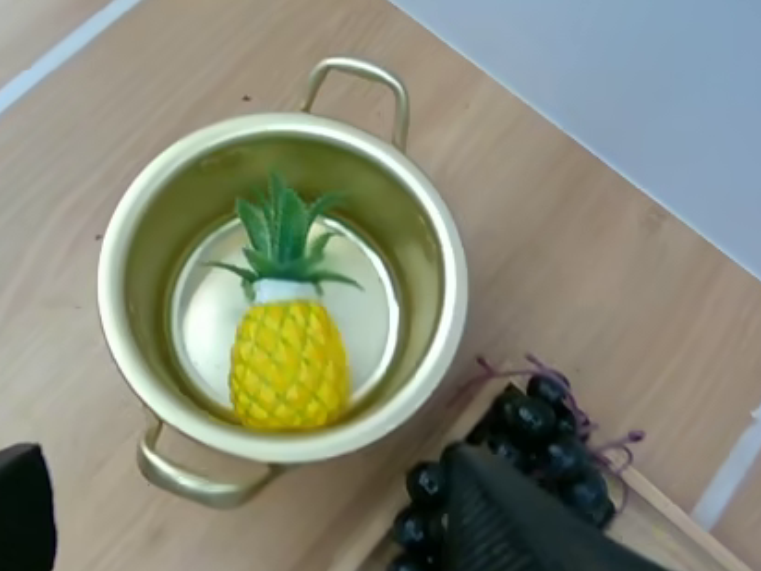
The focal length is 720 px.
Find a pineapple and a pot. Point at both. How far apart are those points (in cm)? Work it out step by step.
Pineapple: at (287, 374), depth ≈ 32.2 cm
Pot: at (172, 309), depth ≈ 36.9 cm
Gap in the image plane ≈ 6.8 cm
Depth gap = 36.9 − 32.2 = 4.7 cm
Straight-line distance = √(gap in the image plane² + depth gap²) = √(6.8² + 4.7²) = 8.3 cm
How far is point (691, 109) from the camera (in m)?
0.36
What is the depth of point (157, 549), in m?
0.35
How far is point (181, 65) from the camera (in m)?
0.44
